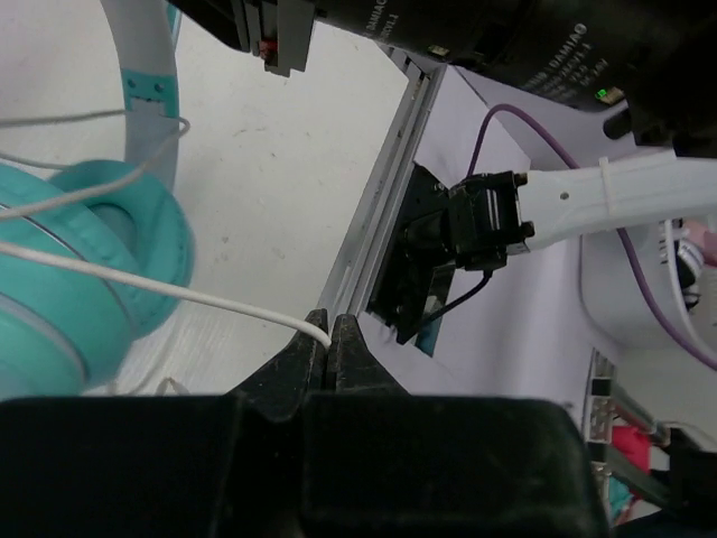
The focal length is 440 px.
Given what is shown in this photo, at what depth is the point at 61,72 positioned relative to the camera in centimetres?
30.9

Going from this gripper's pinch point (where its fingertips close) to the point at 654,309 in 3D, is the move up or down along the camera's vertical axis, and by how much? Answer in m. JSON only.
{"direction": "down", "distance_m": 0.035}

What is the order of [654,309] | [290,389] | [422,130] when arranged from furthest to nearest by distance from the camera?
[654,309]
[422,130]
[290,389]

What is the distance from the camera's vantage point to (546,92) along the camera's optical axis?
0.146 metres

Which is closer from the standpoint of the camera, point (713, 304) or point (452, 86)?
point (452, 86)

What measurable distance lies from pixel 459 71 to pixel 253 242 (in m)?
0.437

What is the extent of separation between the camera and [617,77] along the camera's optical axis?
13.4cm

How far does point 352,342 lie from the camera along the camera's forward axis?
0.364ft

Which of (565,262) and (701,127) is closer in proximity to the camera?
(701,127)

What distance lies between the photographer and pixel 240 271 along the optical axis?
1.234ft

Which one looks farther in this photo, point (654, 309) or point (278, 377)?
point (654, 309)

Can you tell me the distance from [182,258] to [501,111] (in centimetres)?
60.7

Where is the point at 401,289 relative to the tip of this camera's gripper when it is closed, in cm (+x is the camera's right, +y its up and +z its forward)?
(6.2, -0.1, 33.8)

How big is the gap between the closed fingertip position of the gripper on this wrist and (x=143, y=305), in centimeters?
8.2

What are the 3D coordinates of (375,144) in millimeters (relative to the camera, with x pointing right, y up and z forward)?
(30, 150, 512)

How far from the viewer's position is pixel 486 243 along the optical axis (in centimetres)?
40.0

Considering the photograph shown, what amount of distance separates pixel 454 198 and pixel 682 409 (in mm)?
639

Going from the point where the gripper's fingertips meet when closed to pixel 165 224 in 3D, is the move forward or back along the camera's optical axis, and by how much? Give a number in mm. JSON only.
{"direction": "forward", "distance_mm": 50}

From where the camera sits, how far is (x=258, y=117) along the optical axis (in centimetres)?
41.2

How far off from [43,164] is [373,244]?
0.991 ft

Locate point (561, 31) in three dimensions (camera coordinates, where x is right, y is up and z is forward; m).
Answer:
(0.061, 0.069, 0.124)

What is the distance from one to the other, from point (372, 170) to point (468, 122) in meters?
0.235

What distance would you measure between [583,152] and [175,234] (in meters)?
0.650

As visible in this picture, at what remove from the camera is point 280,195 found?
0.415 meters

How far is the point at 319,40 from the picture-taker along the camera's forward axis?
1.572 feet

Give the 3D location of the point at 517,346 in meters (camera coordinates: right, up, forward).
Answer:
(0.244, -0.108, 0.642)

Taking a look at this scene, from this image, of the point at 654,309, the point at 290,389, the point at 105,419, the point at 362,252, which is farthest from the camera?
the point at 654,309
